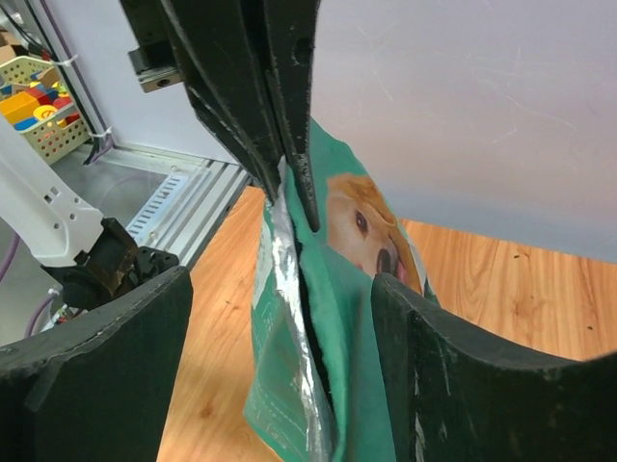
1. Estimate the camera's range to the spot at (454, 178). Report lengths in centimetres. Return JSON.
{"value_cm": 58.2}
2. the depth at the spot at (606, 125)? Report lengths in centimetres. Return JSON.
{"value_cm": 46.8}
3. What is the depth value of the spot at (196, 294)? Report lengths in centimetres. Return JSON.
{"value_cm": 55.0}
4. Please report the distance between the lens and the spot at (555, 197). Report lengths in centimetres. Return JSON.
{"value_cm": 55.2}
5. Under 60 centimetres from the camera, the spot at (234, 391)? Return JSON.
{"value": true}
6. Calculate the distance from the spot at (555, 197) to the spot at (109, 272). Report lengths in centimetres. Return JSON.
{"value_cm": 55.9}
